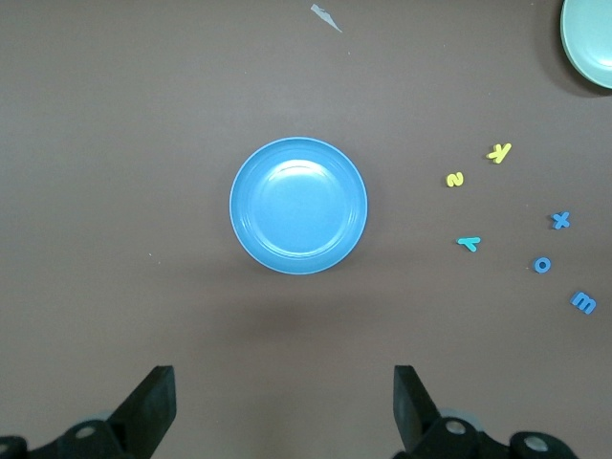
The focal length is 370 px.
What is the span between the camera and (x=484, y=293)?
584mm

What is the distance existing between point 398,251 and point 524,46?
349mm

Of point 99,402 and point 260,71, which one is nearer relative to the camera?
point 260,71

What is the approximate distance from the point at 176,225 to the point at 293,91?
0.856 ft

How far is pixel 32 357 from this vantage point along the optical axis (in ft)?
1.89

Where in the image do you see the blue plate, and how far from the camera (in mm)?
(297,206), 550 mm

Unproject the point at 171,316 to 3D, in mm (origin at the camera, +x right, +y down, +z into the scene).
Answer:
(-213, 129, 573)

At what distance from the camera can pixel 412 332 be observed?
58.9 centimetres

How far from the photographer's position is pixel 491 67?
53.5cm

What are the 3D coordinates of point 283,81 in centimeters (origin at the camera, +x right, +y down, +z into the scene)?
(-3.6, -21.7, 52.9)

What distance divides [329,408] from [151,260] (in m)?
0.37

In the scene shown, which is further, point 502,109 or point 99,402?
point 99,402

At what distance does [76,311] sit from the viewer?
0.57m

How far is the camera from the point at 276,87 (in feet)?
1.74

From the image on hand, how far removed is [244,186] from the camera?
534mm

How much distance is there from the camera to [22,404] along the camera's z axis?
1.918 feet

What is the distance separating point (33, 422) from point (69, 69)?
1.798 feet
